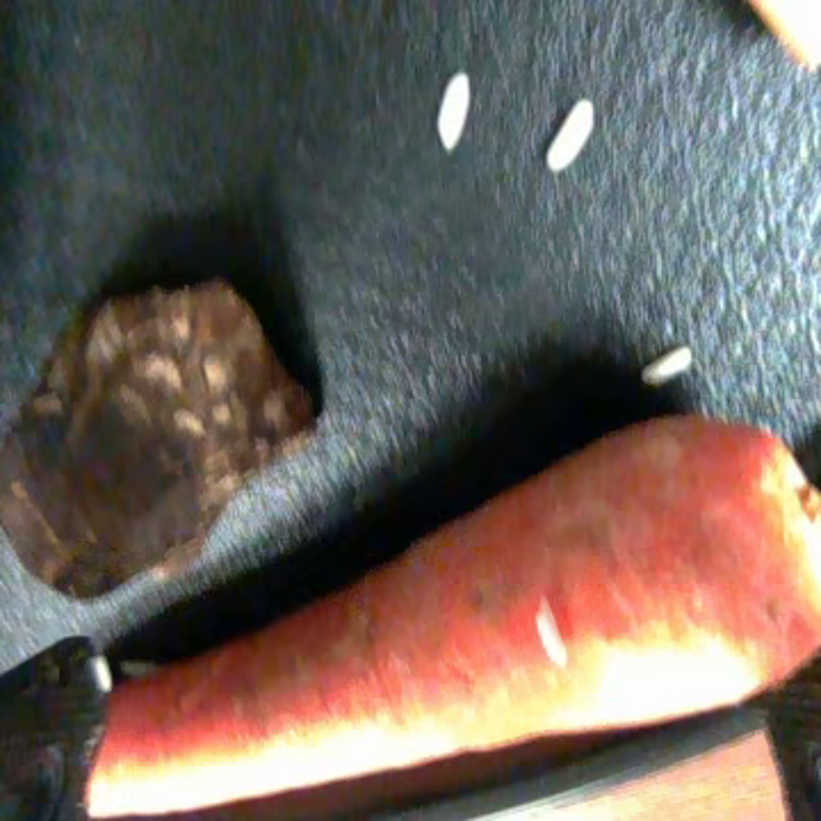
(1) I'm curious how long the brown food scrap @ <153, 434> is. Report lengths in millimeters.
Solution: I'd guess 39 millimeters.
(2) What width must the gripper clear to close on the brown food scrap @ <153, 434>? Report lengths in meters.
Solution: I'd estimate 0.026 meters.
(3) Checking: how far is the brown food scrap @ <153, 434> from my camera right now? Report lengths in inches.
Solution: It's roughly 3.1 inches from the lens.
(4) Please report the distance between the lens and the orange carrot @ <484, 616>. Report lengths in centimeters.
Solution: I'd estimate 8.3 centimeters.
